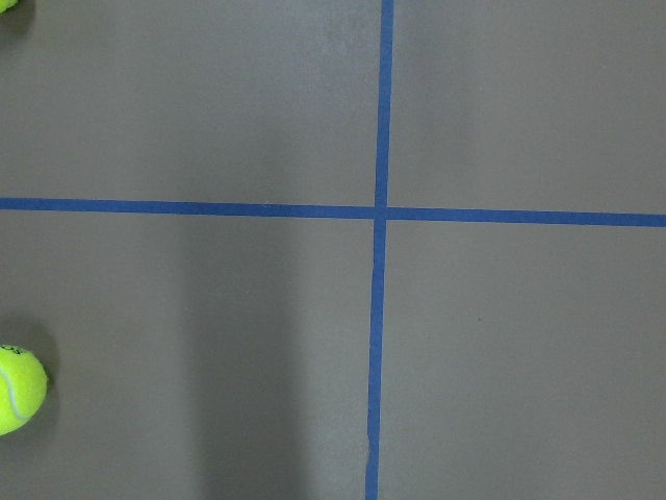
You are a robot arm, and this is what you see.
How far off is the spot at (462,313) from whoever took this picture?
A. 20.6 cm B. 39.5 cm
B.
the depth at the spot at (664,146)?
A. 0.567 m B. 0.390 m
B.
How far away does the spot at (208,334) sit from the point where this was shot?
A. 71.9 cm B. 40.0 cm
B.
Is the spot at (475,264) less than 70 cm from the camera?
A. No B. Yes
B.
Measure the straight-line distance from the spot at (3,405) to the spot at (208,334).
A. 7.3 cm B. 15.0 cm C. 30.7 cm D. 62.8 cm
B.
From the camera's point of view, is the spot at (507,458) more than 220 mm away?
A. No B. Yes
B.
